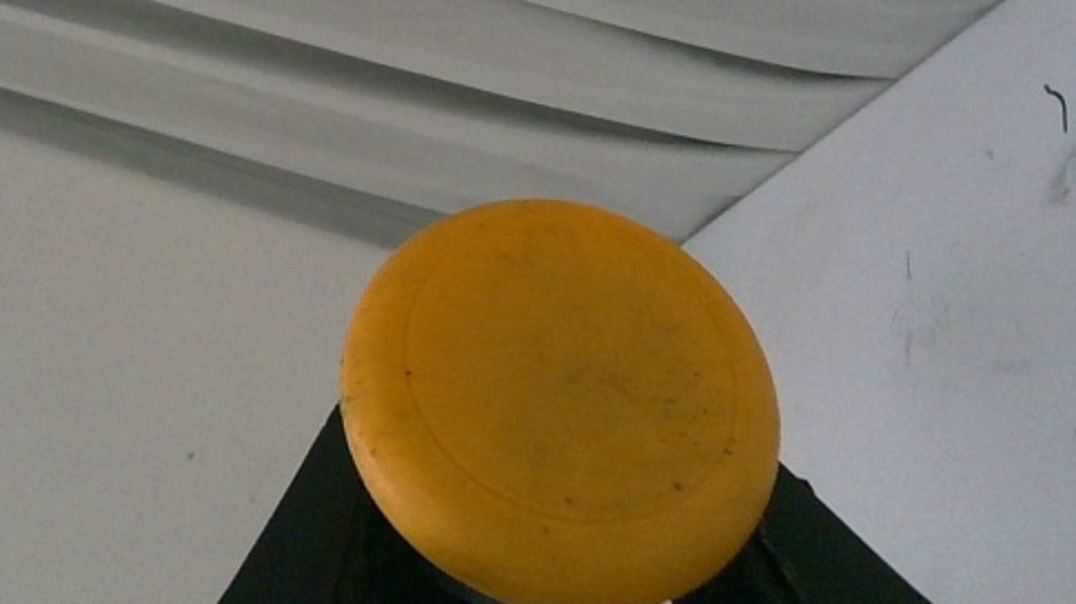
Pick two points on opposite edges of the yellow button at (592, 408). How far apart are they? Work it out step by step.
Actual size: about 3.5 cm
Opposite edges: (342, 408), (775, 408)
Apparent size = 775 - 342 = 433 px
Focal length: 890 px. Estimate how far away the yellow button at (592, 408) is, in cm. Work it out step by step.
Depth = focal length * actual size / apparent size = 890 * 3.5 / 433 = 7.2 cm
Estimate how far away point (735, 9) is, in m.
0.525
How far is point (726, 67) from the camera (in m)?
0.588
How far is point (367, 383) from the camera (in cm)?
7.0
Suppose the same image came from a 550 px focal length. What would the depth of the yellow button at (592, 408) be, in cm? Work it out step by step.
Depth = focal length * actual size / apparent size = 550 * 3.5 / 433 = 4.4 cm
